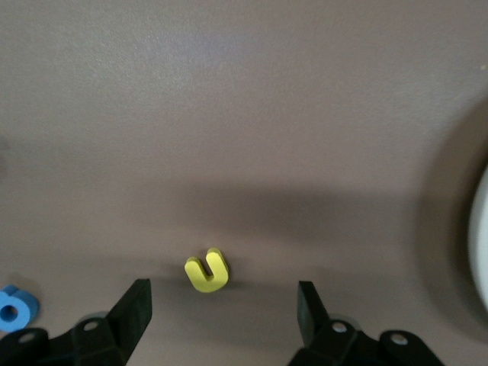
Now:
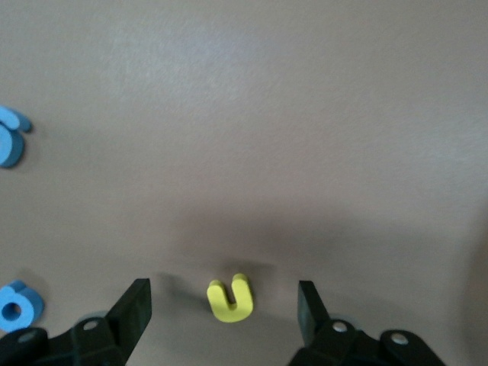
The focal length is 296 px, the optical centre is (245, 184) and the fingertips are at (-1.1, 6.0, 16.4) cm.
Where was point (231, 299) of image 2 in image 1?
[208, 271]
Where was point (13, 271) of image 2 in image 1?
[3, 276]
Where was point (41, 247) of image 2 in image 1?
[26, 252]
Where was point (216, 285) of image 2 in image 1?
[193, 261]
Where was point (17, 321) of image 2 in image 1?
[15, 321]
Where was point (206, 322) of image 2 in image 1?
[188, 294]
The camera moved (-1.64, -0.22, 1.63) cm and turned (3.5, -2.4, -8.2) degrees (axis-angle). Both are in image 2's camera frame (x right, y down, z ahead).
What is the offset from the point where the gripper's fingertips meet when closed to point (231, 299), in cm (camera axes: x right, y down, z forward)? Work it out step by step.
Same point in image 1: (208, 271)
Lens distortion: small
With the camera's turn undone = (208, 271) rotated by (-3.5, 2.4, 8.2) degrees = (206, 285)
Parallax in x = 206 - 231 = -25 px
Pixels from centre = 206 - 245 = -39 px
Depth = (focal length · move right - pixels from centre · move ahead) / parallax = (296 · (-1.64) - (-39) · 1.63) / (-25) = (-485.44 - (-63.57)) / (-25) = -421.87 / (-25) = 16.9 cm
Right of the camera = (x - centre x) · depth / focal length = (231 - 245) · 16.9 / 296 = -0.8 cm
Down from the camera = (y - centre y) · depth / focal length = (299 - 184) · 16.9 / 296 = 6.6 cm
From the fingertips = (right, down, depth) - fingertips = (-0.8, 6.6, 16.9) - (-1.1, 6.0, 16.4) = (0.3, 0.6, 0.5) cm
Between the fingers? yes
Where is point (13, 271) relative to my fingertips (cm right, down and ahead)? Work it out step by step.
Same point in image 1: (3, 276)
Lens distortion: small, but the shift is too small to rely on once the turn is undone
Estimated depth ≈ 17.3 cm
Right of the camera ≈ -13.8 cm
Down from the camera ≈ 5.1 cm
From the fingertips = (right, down, depth) - fingertips = (-13.8, 5.1, 17.3) - (-1.1, 6.0, 16.4) = (-12.7, -0.9, 0.9) cm
Between the fingers? no
